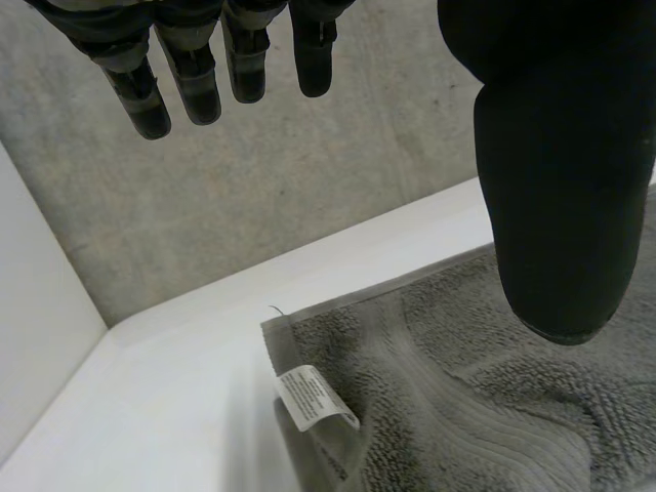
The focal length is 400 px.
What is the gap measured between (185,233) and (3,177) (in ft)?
0.83

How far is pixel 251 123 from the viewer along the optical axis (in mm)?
653

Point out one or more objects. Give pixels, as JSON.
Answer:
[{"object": "towel", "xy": [492, 409]}, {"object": "white label", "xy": [314, 399]}]

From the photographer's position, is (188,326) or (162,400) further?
(188,326)

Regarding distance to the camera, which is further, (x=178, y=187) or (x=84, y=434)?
(x=178, y=187)

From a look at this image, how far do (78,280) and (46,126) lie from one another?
23.8cm

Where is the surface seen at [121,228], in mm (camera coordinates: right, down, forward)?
(-337, -35, 651)

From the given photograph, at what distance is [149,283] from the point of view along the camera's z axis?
0.68 meters

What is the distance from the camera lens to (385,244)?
0.58 m

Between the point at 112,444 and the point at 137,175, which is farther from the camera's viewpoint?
the point at 137,175

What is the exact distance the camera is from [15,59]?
57.0cm

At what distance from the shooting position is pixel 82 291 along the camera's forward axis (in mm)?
638

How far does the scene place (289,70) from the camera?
0.64 metres

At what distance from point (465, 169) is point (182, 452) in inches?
25.74

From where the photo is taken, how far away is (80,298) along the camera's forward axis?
62.2cm

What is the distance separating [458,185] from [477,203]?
14.6cm

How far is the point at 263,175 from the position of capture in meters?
0.68

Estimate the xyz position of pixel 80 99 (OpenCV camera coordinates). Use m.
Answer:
(-0.373, -0.224, 0.598)
